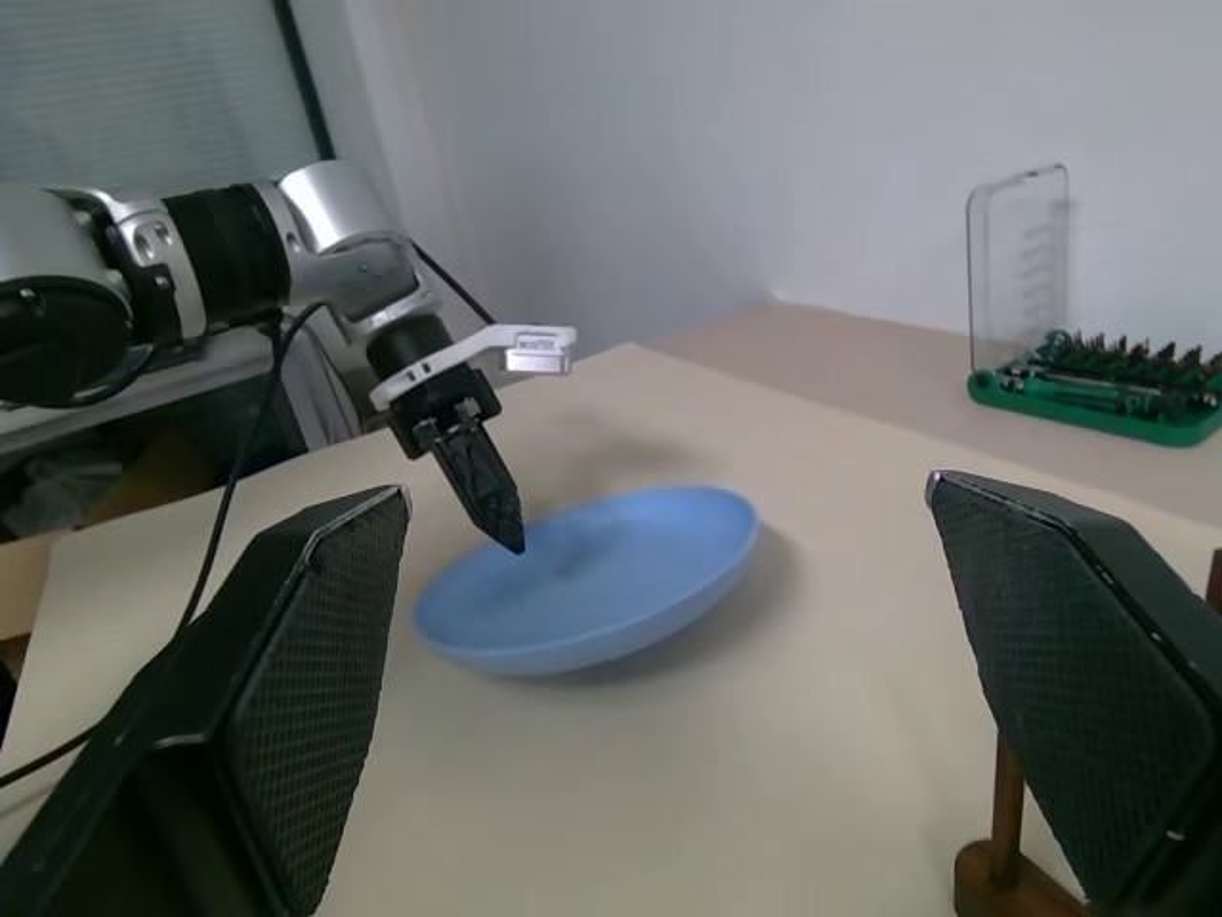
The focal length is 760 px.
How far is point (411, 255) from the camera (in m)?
0.421
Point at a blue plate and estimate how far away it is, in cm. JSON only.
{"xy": [592, 581], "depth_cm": 42.9}
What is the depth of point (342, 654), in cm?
7.5
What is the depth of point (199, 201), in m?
0.350
